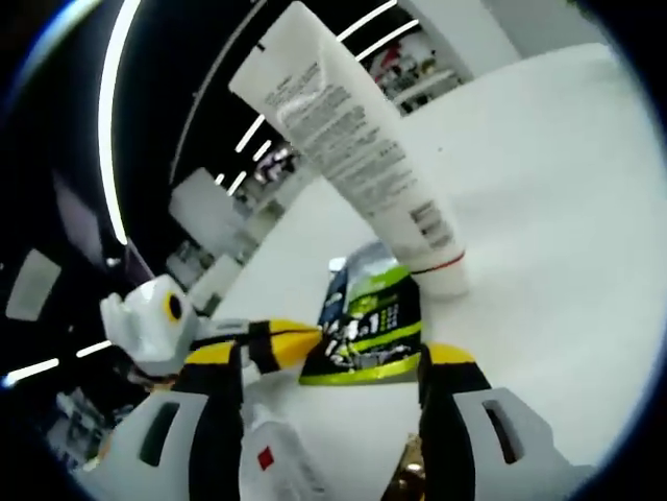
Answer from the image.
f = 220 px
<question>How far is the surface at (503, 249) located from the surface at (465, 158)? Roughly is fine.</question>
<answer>I get 17 cm.</answer>
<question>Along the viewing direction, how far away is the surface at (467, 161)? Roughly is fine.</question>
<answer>Its depth is about 23 cm.</answer>
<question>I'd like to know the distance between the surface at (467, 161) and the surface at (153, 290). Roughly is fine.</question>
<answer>Close to 35 cm.</answer>
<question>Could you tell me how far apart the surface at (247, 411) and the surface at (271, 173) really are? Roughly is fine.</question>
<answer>Somewhere around 500 cm.</answer>
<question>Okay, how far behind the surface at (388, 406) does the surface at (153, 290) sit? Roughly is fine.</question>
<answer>By about 2 cm.</answer>
